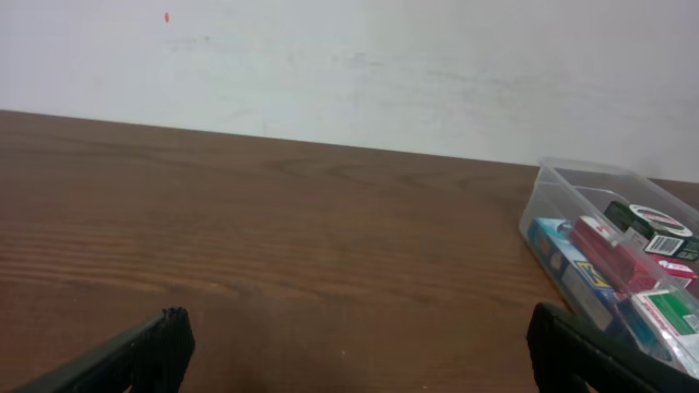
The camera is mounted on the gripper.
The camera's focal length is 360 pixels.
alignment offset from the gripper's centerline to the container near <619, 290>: Right: 24 centimetres, down: 14 centimetres
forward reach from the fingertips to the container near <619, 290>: 17 centimetres
